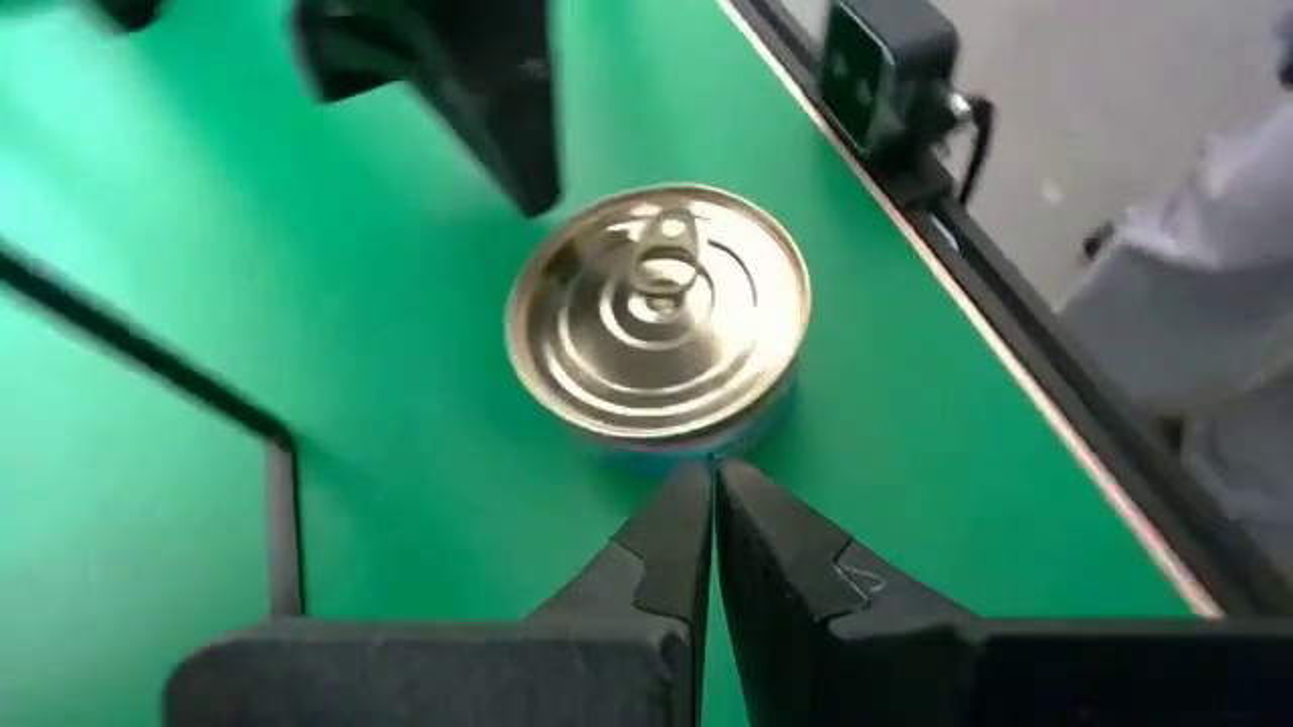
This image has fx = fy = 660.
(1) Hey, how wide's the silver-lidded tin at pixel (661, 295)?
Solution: 8.0 centimeters.
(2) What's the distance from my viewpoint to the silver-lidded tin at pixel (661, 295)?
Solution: 17.9 centimeters.
